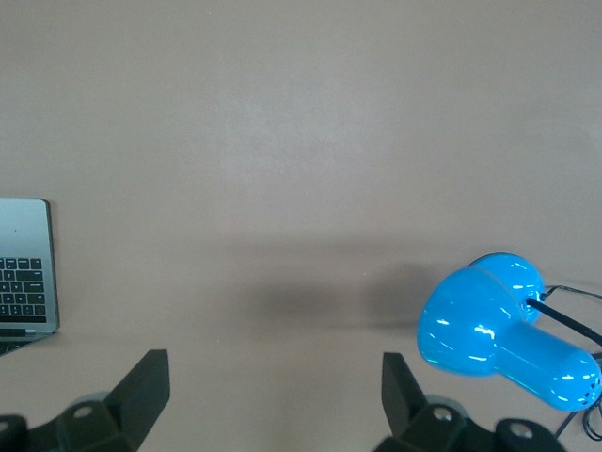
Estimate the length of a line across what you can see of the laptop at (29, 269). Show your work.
Physical size ≈ 22.6 cm
Edge pixels: (29, 199), (29, 342)
Size in the image = 342 − 199 = 143 px
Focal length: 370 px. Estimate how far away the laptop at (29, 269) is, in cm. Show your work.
Depth = focal length × physical size ÷ size in the image = 370 × 22.6 ÷ 143 = 58.5 cm
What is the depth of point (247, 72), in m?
0.528
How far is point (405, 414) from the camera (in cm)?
11.5
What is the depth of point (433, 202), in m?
0.556
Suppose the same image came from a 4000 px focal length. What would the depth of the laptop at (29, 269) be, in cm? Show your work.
Depth = focal length × physical size ÷ size in the image = 4000 × 22.6 ÷ 143 = 632.2 cm
